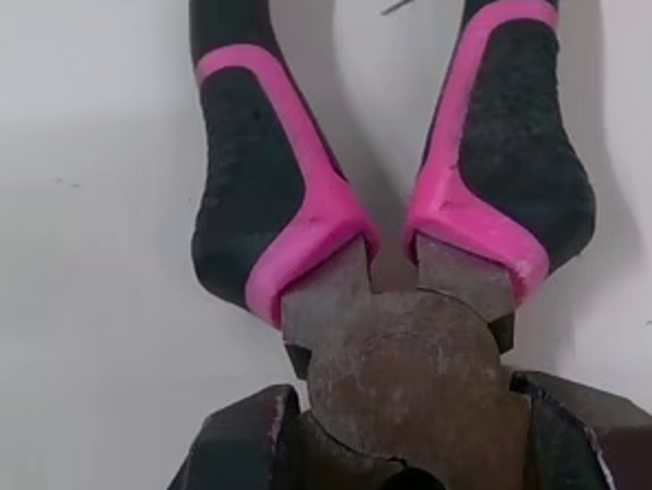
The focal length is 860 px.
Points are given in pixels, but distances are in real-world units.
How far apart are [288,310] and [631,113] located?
6.0 cm

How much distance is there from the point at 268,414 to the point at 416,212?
0.102 feet

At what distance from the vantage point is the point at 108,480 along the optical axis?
0.103 meters

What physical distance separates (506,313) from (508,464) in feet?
0.057

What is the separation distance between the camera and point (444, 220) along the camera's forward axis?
9.8 centimetres

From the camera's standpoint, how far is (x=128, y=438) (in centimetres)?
10.6

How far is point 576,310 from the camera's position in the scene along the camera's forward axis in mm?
108

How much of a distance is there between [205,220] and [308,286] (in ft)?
0.055

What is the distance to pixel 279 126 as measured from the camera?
11.0 centimetres

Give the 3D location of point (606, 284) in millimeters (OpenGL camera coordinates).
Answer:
(36, -5, -109)

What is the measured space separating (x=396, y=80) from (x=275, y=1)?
0.097 ft

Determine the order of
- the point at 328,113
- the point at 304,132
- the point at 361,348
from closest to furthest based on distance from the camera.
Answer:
the point at 361,348 → the point at 304,132 → the point at 328,113

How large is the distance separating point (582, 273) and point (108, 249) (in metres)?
0.065

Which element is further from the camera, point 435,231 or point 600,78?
point 600,78

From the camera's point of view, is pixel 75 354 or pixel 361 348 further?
pixel 75 354

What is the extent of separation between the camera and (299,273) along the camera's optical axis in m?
0.099

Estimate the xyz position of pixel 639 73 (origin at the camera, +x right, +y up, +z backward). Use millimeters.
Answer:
(45, 24, -126)

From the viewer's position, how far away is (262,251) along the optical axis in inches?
3.94

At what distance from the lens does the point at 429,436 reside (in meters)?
0.083

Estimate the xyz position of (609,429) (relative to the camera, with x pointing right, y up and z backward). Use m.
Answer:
(0.025, -0.016, -0.075)

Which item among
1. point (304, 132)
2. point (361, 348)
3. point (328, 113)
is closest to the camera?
point (361, 348)

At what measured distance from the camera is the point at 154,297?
0.388ft
